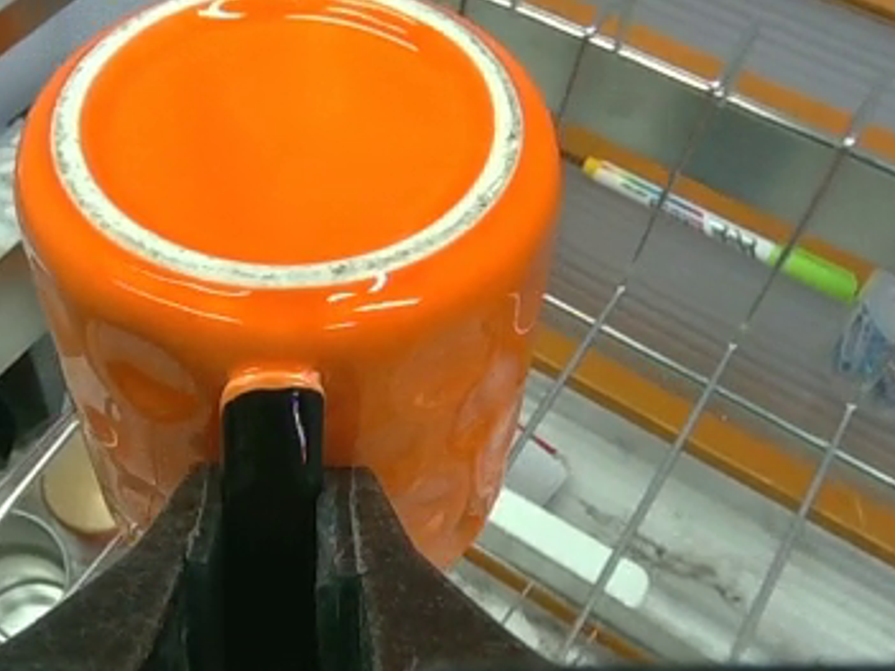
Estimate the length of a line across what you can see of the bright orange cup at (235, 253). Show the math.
Actual size ≈ 7.3 cm
Edge pixels: (25, 228), (541, 291)
Apparent size = √((541 − 25)² + (291 − 228)²) = 520 px
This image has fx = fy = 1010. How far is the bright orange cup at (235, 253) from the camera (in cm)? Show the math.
Distance = focal length × actual size / apparent size = 1010 × 7.3 / 520 = 14.2 cm
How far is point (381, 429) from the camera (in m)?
0.14
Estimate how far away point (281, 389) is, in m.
0.13
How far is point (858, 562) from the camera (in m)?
0.56
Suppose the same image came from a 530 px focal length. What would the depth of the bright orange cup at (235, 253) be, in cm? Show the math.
Distance = focal length × actual size / apparent size = 530 × 7.3 / 520 = 7.4 cm
